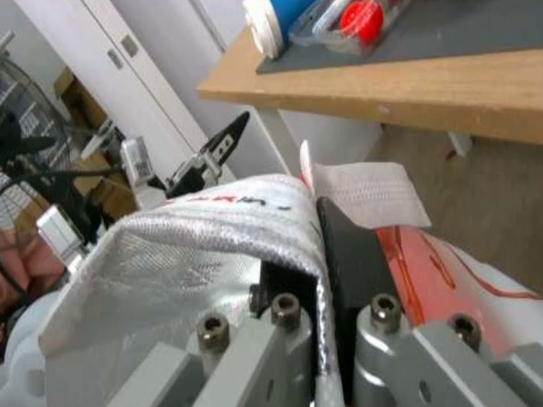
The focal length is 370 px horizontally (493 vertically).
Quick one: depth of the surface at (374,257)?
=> 4.4 in
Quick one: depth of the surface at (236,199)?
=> 5.3 in
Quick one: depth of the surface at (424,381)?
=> 3.0 in
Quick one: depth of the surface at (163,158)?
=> 47.2 in
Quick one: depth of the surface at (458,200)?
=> 44.9 in
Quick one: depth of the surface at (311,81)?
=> 17.1 in
